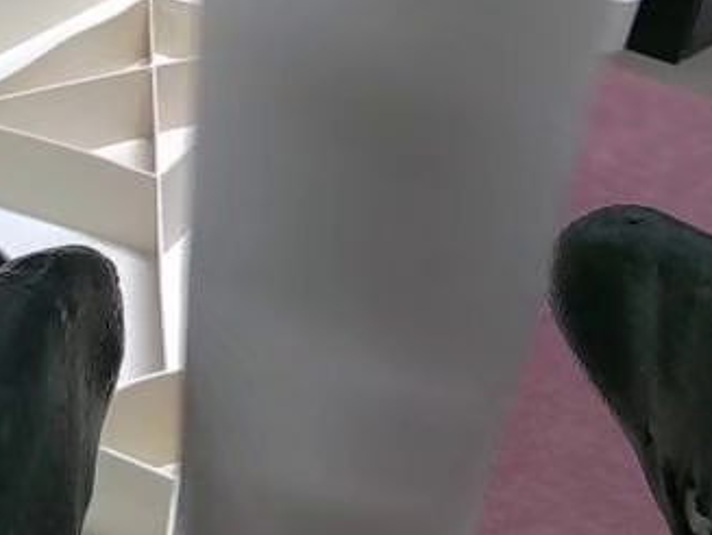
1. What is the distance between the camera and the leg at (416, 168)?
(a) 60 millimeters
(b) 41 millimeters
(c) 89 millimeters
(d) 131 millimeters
a
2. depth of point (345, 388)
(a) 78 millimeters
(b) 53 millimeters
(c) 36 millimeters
a
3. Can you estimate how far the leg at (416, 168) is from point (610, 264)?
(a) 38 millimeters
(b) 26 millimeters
a
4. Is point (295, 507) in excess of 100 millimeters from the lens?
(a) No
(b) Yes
a
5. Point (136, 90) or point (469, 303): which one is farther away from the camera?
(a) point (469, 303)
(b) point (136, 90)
b
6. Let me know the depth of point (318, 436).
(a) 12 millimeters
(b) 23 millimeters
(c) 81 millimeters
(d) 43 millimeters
c
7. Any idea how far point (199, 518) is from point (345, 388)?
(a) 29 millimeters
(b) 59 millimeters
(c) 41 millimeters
a
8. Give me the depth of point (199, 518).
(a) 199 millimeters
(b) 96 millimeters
b
